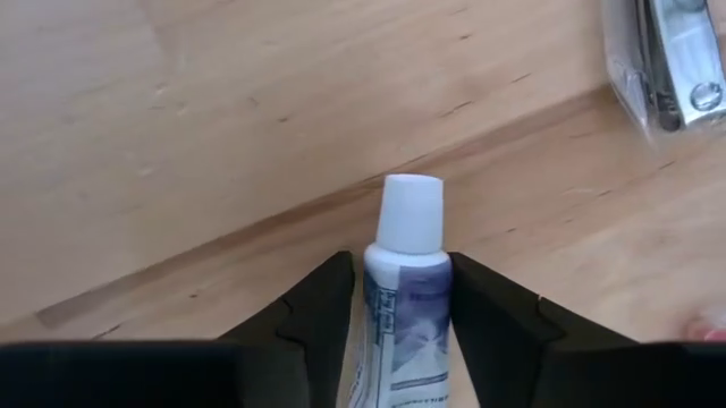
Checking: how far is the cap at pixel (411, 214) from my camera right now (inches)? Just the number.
3.6

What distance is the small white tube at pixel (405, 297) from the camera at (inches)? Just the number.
3.6

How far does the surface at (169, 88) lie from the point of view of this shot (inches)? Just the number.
3.6

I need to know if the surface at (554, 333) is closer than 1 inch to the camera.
nope

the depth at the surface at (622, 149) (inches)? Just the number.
4.7

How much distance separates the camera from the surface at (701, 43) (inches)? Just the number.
4.0

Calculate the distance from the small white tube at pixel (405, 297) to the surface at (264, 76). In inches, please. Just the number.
2.6

